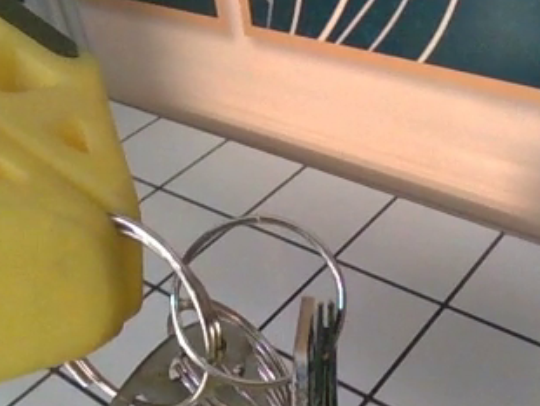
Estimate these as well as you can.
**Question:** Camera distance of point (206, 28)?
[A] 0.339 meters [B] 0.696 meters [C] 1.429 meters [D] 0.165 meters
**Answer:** B

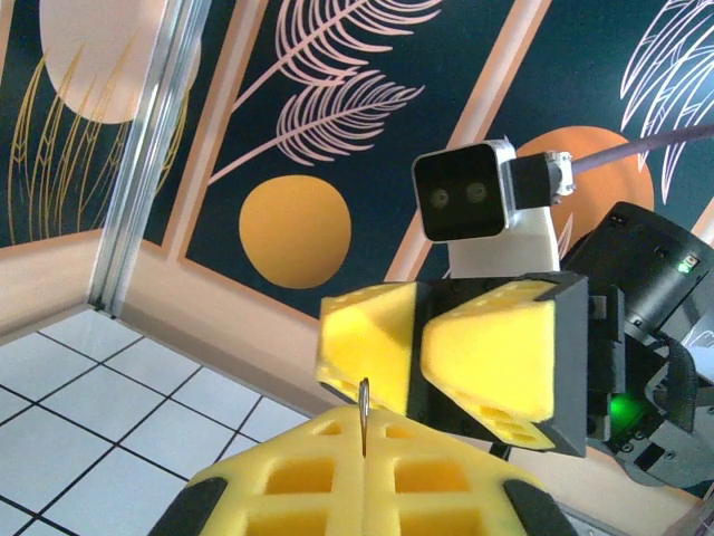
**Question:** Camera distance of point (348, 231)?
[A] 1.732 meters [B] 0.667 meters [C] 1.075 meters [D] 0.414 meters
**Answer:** B

